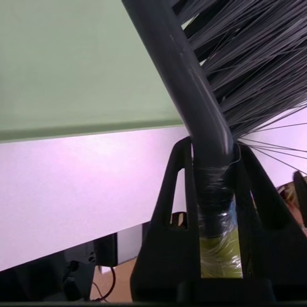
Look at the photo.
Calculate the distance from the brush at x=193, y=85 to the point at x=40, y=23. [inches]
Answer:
8in
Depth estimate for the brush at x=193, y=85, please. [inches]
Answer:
4in
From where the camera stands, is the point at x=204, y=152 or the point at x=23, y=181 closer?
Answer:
The point at x=204, y=152
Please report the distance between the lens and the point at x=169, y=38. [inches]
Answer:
4in
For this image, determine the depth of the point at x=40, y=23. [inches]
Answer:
10in
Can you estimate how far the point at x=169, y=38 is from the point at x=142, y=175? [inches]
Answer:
11in
